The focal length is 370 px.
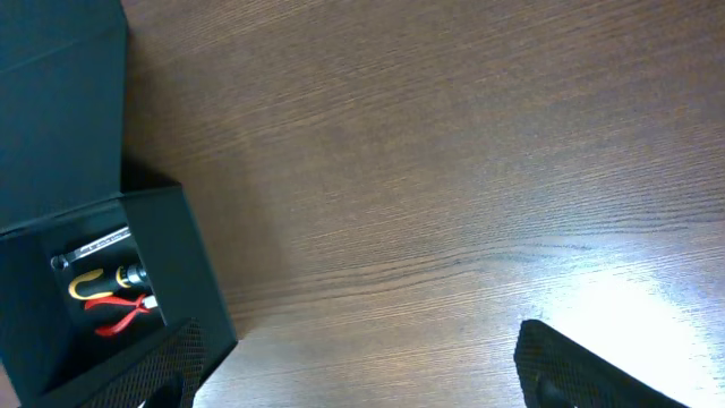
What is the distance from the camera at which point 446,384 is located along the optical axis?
370 mm

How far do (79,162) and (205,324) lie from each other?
7.22 inches

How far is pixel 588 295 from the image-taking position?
335 mm

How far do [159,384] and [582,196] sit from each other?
13.56 inches

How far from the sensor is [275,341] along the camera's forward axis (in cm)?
39.2

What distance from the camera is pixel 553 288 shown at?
338mm

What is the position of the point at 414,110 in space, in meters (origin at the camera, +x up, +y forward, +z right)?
(0.083, 0.330, 0.049)

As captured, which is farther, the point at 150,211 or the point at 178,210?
the point at 178,210

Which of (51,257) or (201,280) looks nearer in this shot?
(201,280)

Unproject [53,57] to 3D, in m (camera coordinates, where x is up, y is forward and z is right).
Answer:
(0.149, 0.373, -0.313)

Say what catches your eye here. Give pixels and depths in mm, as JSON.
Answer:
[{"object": "container", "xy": [170, 261], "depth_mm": 342}]

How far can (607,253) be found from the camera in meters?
0.33

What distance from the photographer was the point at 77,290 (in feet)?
1.26

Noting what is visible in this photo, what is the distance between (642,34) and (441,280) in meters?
0.27

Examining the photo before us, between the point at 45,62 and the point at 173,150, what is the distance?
0.529ft

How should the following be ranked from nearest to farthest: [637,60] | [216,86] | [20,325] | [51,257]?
[637,60] < [216,86] < [20,325] < [51,257]

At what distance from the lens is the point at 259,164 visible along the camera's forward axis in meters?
0.36

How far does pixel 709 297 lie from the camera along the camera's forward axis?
0.32m
